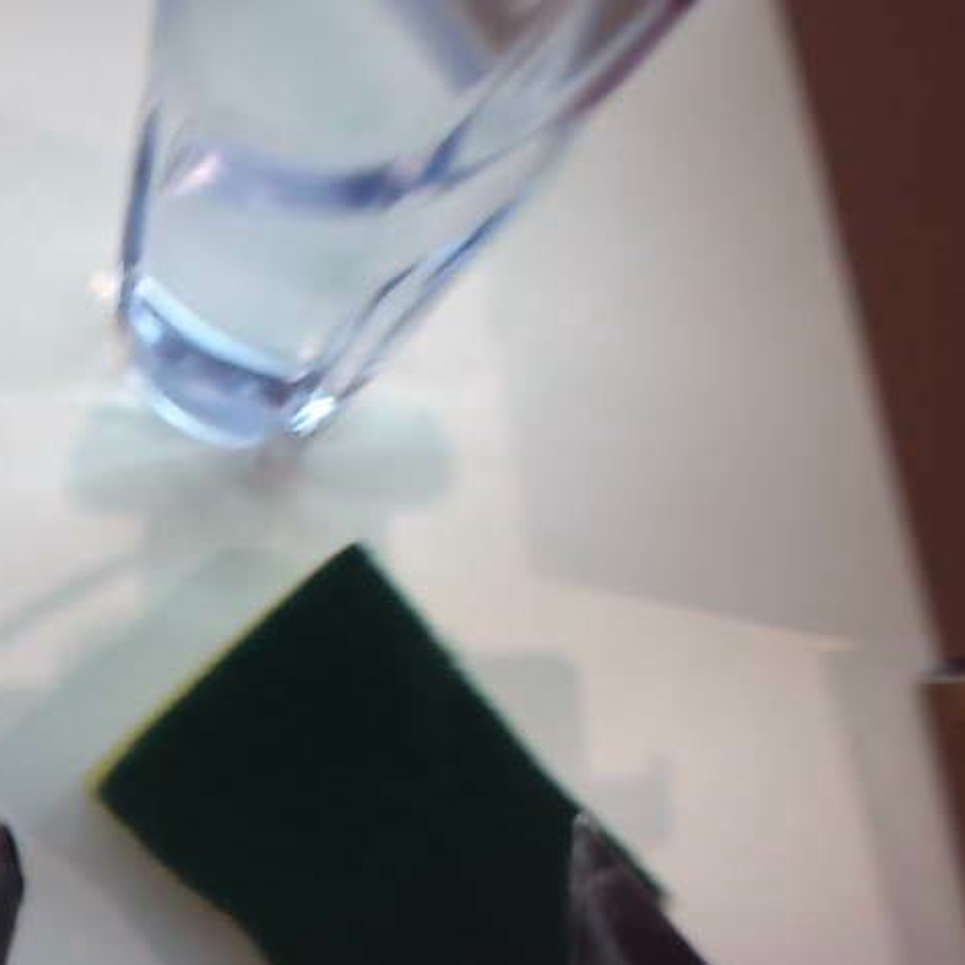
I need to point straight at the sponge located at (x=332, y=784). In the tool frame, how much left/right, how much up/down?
left by 0.001 m / down by 0.067 m

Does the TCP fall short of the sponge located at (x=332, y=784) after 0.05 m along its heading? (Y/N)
Y

